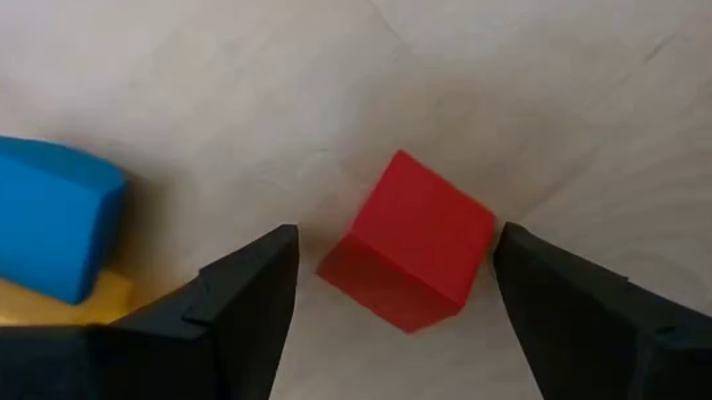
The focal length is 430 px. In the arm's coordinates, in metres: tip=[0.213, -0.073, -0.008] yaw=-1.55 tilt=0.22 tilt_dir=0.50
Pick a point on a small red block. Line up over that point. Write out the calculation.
Small red block: at (409, 243)
Going straight down, the gripper lands at: (401, 237)
Offset right in the picture: about 0.002 m
Offset up in the picture: about 0.004 m
Picture right, in the arm's axes = (cos(yaw), sin(yaw)) = (cos(-1.55), sin(-1.55)) = (0.021, -1.000)
Picture up, in the arm's axes = (-sin(yaw), cos(yaw)) = (1.000, 0.021)
Move = offset right * picture right + offset up * picture up = 0.002 * (0.021, -1.000) + 0.004 * (1.000, 0.021) = (0.004, -0.002) m
Target = tip + move = (0.213, -0.073) + (0.004, -0.002) = (0.217, -0.075) m
Length of the move = sqrt(0.004^2 + (-0.002)^2) = 0.004 m
Lined up before the move (within 0.02 m)? 0.004 < 0.02, so yes
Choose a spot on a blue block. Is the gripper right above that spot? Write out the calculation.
Blue block: at (25, 213)
Going straight down, the gripper lands at: (401, 237)
Offset right in the picture: about -0.086 m
Offset up in the picture: about 0.010 m
Picture right, in the arm's axes = (cos(yaw), sin(yaw)) = (cos(-1.55), sin(-1.55)) = (0.021, -1.000)
Picture up, in the arm's axes = (-sin(yaw), cos(yaw)) = (1.000, 0.021)
Move = offset right * picture right + offset up * picture up = -0.086 * (0.021, -1.000) + 0.010 * (1.000, 0.021) = (0.008, 0.086) m
Target = tip + move = (0.213, -0.073) + (0.008, 0.086) = (0.221, 0.013) m
Length of the move = sqrt(0.008^2 + 0.086^2) = 0.086 m
Lined up (within 0.02 m)? 0.086 >= 0.02, so no
